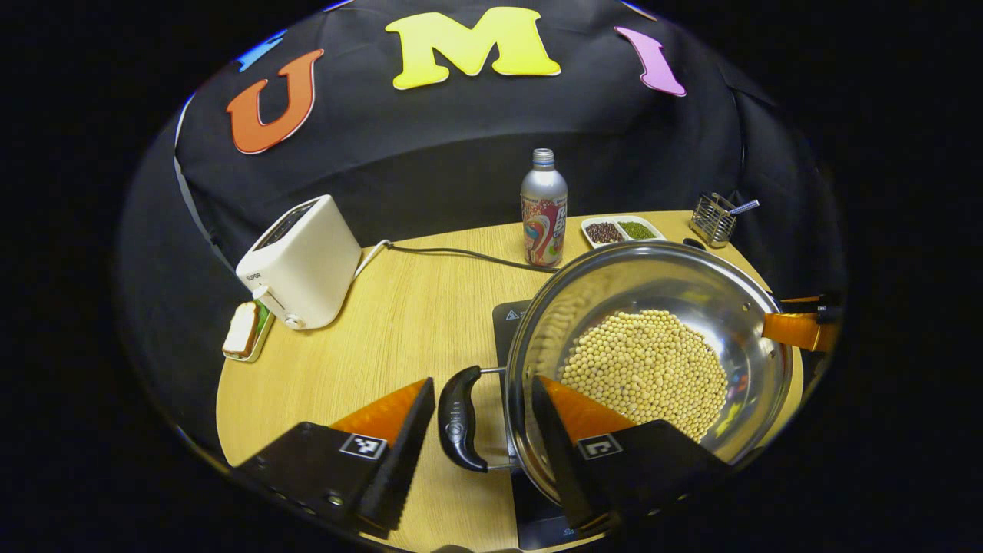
Is the bottle at [544, 206] more than 0.03 metres wide, edge to edge?
Yes
